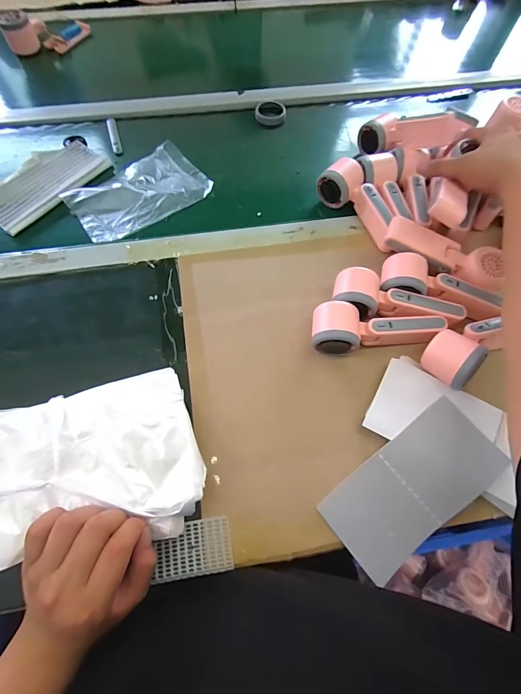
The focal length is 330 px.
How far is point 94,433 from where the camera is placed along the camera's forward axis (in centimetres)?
33.5

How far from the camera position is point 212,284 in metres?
0.468

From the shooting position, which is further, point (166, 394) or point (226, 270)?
point (226, 270)

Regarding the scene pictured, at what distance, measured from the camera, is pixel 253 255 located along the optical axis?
0.491m

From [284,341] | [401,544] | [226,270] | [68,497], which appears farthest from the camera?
[226,270]

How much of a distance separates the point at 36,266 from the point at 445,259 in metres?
0.578

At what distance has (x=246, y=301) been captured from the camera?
458mm

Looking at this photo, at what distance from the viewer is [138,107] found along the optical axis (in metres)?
0.591

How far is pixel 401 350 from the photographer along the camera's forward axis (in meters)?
0.441

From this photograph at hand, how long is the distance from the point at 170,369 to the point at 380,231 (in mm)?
357

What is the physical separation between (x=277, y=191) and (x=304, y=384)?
345mm

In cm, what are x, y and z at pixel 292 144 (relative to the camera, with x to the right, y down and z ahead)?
(5.8, -37.1, 59.5)

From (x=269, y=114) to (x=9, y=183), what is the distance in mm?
467

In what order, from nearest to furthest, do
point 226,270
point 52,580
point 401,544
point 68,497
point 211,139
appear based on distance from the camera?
1. point 52,580
2. point 68,497
3. point 401,544
4. point 226,270
5. point 211,139

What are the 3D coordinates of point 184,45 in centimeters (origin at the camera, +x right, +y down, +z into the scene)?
(-22.9, -91.3, 98.4)

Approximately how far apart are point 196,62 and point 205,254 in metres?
0.953

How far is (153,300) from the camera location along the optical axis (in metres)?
0.462

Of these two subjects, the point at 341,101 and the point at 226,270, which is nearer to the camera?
the point at 226,270

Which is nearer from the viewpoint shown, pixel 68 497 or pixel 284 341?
pixel 68 497

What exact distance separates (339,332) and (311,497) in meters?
0.193

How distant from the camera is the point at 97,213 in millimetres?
519

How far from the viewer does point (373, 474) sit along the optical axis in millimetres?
369

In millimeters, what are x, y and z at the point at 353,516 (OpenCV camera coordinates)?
(103, 186, 359)
